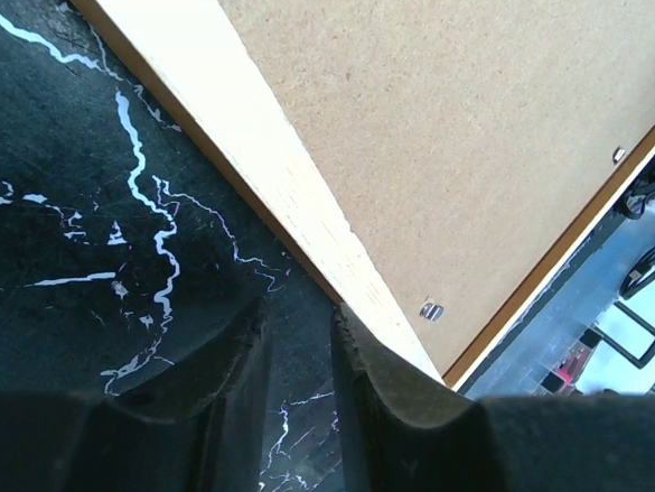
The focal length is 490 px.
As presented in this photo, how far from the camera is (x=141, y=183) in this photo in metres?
0.10

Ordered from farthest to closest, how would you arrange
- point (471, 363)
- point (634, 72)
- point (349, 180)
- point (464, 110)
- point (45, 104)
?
point (471, 363) > point (634, 72) > point (464, 110) > point (349, 180) > point (45, 104)

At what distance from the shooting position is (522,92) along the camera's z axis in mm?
181

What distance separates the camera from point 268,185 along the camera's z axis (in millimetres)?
117

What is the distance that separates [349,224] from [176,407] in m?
0.09

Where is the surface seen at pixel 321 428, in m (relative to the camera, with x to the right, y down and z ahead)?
(-0.003, 0.095, 0.250)

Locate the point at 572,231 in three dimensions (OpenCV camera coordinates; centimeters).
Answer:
(16.4, -1.0, 33.1)

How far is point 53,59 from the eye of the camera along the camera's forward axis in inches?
3.12

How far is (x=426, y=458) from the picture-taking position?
0.05 m

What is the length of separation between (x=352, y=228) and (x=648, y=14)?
184mm

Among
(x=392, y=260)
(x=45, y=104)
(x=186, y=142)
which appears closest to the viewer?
(x=45, y=104)

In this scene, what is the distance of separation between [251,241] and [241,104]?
0.05 m

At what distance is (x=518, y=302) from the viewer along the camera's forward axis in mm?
323

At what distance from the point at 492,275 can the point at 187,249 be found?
19.8 cm

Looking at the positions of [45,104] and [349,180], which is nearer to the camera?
[45,104]

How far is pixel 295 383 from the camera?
20.3 cm

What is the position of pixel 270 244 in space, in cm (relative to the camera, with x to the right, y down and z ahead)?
(-1.7, 0.0, 14.4)

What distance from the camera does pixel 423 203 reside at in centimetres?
17.5

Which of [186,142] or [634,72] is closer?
[186,142]

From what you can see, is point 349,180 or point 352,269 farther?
point 352,269

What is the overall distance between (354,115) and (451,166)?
6.2cm

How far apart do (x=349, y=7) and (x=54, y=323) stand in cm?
9.7

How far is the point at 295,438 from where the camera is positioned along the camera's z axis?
0.23m
